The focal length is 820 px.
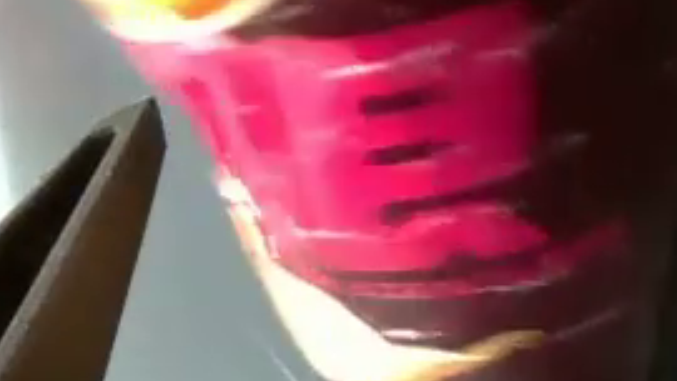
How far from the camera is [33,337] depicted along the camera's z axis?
3.40 inches

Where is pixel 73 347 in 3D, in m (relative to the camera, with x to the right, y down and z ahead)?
(-0.029, 0.018, 0.096)

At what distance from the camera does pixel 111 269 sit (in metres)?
0.106

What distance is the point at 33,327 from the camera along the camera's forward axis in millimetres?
86

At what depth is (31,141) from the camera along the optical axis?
0.263m

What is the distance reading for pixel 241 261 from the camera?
234 mm

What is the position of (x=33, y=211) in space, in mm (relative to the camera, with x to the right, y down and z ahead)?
(-35, 2, 100)

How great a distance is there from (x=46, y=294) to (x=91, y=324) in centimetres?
1.3

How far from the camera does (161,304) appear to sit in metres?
0.233

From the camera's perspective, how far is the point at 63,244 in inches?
3.72

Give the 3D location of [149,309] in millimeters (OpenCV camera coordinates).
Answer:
(-51, 33, 233)

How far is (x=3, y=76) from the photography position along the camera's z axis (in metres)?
0.284

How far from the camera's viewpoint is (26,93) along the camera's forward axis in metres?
0.276
